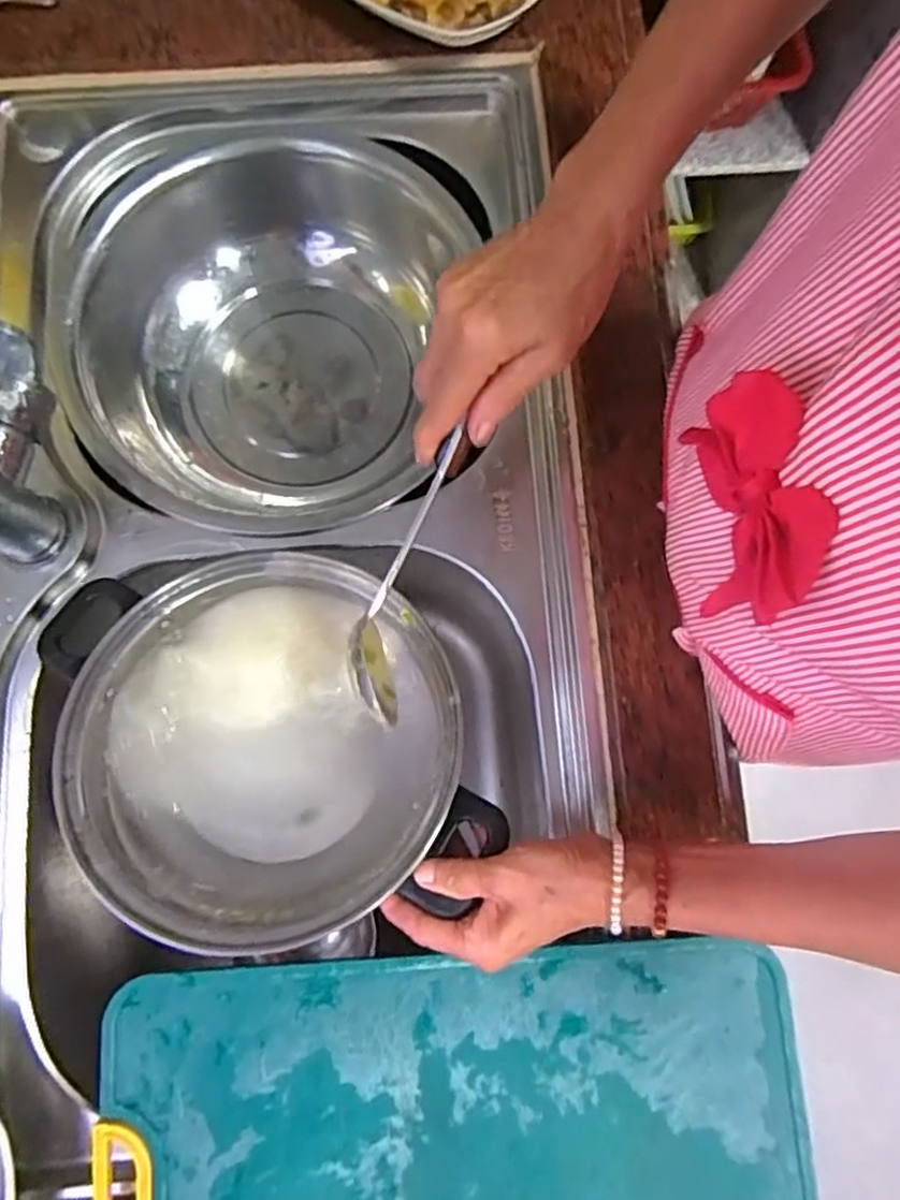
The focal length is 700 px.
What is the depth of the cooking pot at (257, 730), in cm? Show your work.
Edge pixels: (52, 747), (464, 747)
True span: about 25.5 cm
Apparent span = 464 - 52 = 412 px
Distance = focal length * true span / apparent span = 700 * 25.5 / 412 = 43.3 cm
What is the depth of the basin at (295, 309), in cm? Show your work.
Edge pixels: (75, 242), (479, 242)
True span: about 32.9 cm
Apparent span = 479 - 75 = 404 px
Distance = focal length * true span / apparent span = 700 * 32.9 / 404 = 57.0 cm
